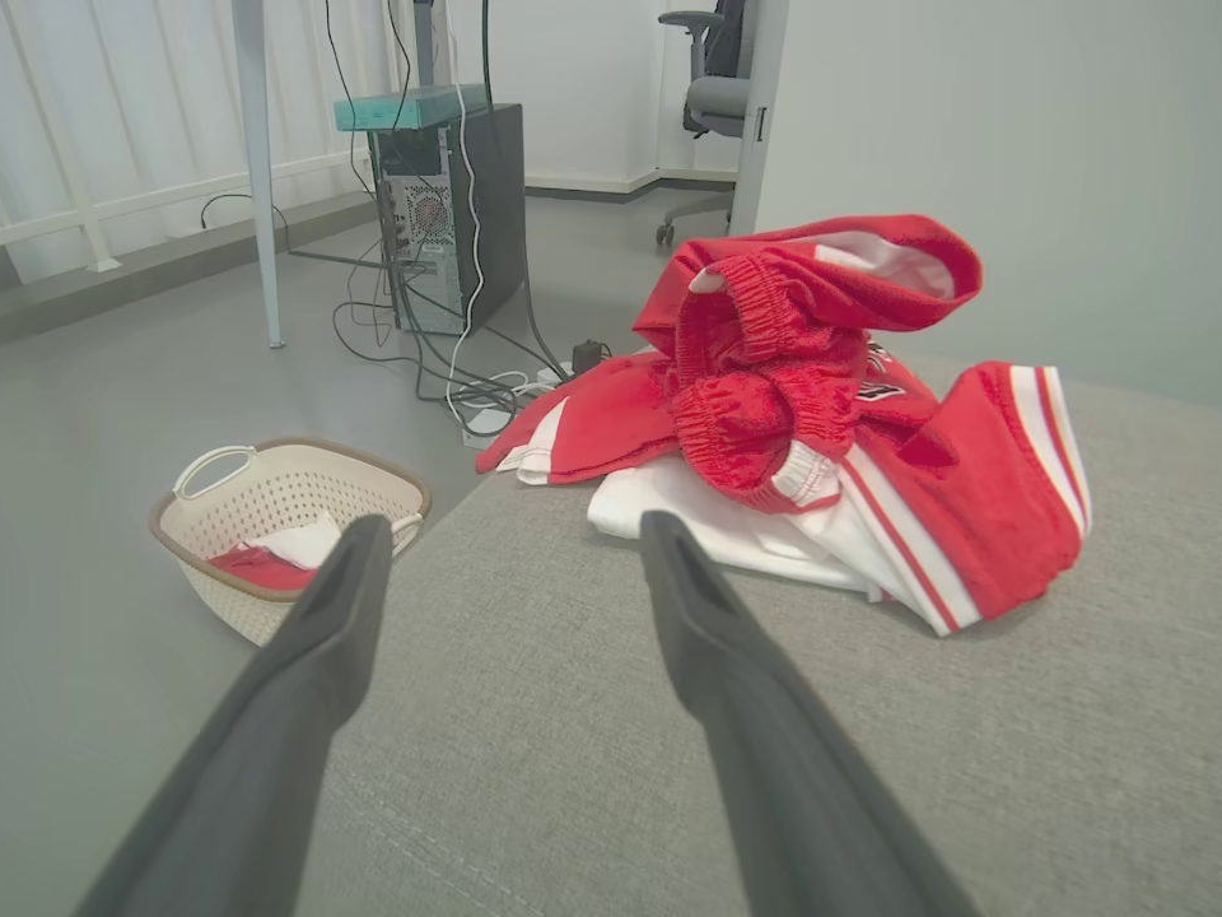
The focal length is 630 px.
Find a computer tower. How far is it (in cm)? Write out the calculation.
Location: (427, 224)
Edge pixels: (445, 123), (469, 314)
Apparent span = sqrt((469 - 445)^2 + (314 - 123)^2) = 193 px
Physical span: about 40.9 cm
Distance from the camera = focal length * physical span / apparent span = 630 * 40.9 / 193 = 133.5 cm
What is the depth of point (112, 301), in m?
1.830
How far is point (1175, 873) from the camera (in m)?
0.168
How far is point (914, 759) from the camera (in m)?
0.205
